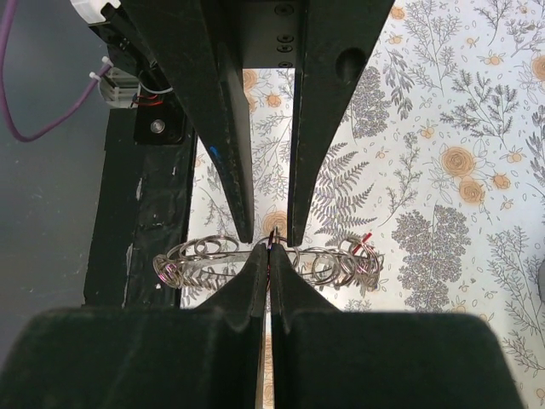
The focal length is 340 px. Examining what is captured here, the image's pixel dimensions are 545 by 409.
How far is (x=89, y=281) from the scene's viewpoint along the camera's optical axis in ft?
1.370

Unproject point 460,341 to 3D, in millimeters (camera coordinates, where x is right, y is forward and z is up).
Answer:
(18, 32, -13)

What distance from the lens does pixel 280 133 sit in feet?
1.457

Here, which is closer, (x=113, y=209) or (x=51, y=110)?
(x=113, y=209)

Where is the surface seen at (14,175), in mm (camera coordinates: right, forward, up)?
(-365, 466, 45)

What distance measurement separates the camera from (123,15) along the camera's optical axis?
13.01 inches

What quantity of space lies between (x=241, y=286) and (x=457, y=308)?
0.366m

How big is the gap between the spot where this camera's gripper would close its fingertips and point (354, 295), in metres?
0.269

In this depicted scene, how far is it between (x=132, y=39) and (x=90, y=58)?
8.25 inches

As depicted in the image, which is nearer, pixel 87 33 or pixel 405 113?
pixel 405 113

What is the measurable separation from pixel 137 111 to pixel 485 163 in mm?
463

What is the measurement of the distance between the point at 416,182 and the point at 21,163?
0.539 metres

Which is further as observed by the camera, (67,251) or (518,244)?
(67,251)

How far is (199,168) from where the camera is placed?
1.447 ft

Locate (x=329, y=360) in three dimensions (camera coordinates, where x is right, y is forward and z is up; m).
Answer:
(0.005, 0.031, -0.014)

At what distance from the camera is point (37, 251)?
1.427 ft

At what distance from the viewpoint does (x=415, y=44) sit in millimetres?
460

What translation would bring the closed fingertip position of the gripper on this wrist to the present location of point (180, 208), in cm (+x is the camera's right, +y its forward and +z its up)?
(-11.7, 28.3, 1.9)

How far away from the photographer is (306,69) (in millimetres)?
90

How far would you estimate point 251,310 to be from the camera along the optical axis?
0.077 m

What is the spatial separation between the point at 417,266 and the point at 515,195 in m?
0.149

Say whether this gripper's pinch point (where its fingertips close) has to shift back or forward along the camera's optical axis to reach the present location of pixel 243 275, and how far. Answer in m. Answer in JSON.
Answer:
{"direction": "back", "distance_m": 0.046}

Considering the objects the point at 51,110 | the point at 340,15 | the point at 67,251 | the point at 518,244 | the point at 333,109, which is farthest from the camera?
the point at 51,110

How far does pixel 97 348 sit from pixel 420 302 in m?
0.405

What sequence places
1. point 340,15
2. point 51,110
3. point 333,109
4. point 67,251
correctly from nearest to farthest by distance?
point 340,15, point 333,109, point 67,251, point 51,110

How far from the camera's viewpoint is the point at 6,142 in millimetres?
480

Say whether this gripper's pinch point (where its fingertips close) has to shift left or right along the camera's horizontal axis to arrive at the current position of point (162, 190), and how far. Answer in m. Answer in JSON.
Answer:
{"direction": "left", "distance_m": 0.145}
